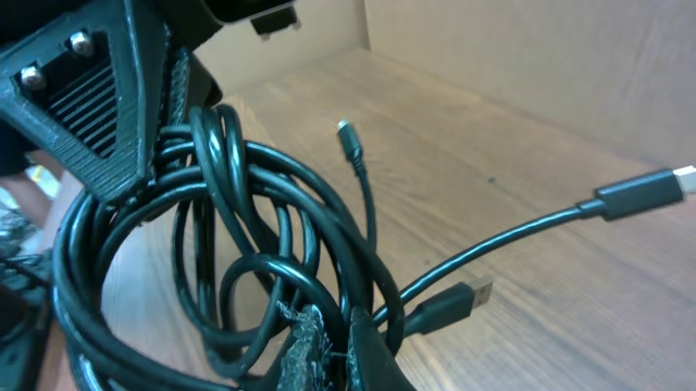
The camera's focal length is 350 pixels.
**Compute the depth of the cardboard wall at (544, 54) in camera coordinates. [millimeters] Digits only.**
519

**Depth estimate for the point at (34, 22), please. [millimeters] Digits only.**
126

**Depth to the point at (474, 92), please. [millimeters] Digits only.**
674

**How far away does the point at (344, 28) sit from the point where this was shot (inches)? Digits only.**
38.7

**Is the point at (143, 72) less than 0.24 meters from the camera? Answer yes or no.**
Yes.

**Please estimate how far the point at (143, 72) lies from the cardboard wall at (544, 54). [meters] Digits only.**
0.566

